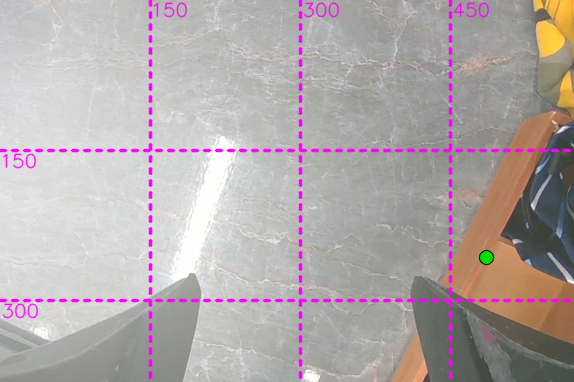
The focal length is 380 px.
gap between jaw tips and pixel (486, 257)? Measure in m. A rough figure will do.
Around 0.17 m to pixel (486, 257).
